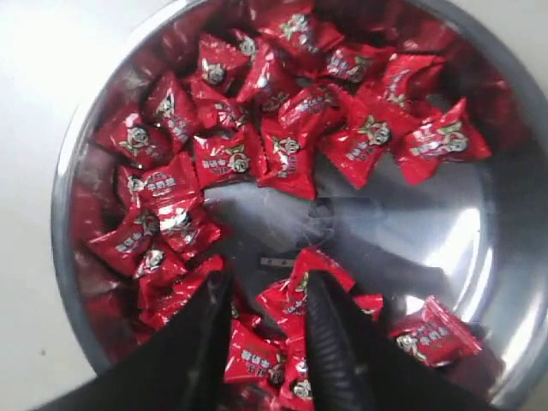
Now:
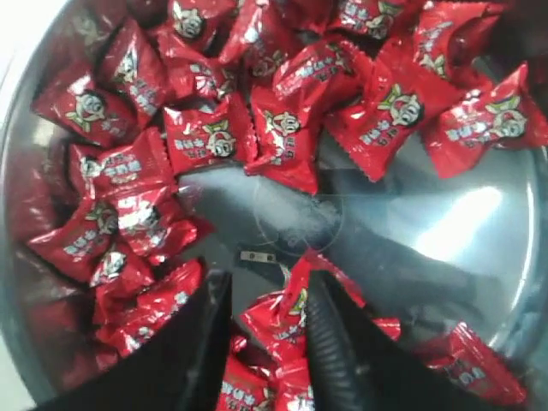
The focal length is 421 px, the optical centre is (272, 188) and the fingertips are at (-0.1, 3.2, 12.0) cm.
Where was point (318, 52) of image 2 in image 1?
[311, 93]
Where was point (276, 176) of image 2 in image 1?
[282, 186]
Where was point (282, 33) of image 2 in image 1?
[284, 80]
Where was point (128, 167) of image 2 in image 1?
[165, 183]
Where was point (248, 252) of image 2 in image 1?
[261, 247]
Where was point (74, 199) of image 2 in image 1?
[120, 210]
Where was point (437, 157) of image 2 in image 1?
[404, 169]
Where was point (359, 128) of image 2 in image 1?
[344, 148]
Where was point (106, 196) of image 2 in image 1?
[149, 205]
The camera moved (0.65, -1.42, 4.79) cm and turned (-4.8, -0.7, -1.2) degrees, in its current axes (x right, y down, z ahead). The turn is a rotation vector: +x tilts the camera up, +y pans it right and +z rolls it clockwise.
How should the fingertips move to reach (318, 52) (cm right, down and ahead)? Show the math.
Match in image 1: (311, 93)
Lens distortion: small
Without the rotation = (311, 93) rotated by (4.8, 0.7, 1.2) degrees = (320, 56)
Disparity in y = 56 - 52 = 4 px, too small to triangulate
Depth ~ 15.5 cm
Right of the camera = (x - centre x) * depth / focal length = (318 - 272) * 15.5 / 421 = 1.7 cm
Down from the camera = (y - centre y) * depth / focal length = (52 - 188) * 15.5 / 421 = -5.0 cm
From the fingertips = (right, down, depth) - fingertips = (1.7, -5.0, 15.5) - (-0.1, 3.2, 12.0) = (1.8, -8.2, 3.5) cm
Would the fingertips close on that exact spot? no
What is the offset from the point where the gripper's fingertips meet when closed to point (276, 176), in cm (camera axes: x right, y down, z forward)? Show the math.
Match in image 1: (282, 186)
Lens distortion: small
Without the rotation = (282, 186) rotated by (4.8, 0.7, 1.2) degrees = (288, 151)
Disparity in y = 151 - 176 = -25 px
Pixels from centre = 151 - 188 = -37 px
Depth = (focal length * move down - pixels from centre * move ahead) / disparity = (421 * (-1.42) - (-37) * 4.79) / (-25) = (-597.82 - (-177.23)) / (-25) = -420.59 / (-25) = 16.8 cm
Right of the camera = (x - centre x) * depth / focal length = (276 - 272) * 16.8 / 421 = 0.2 cm
Down from the camera = (y - centre y) * depth / focal length = (176 - 188) * 16.8 / 421 = -0.5 cm
From the fingertips = (right, down, depth) - fingertips = (0.2, -0.5, 16.8) - (-0.1, 3.2, 12.0) = (0.3, -3.7, 4.8) cm
Would the fingertips close on that exact spot? no
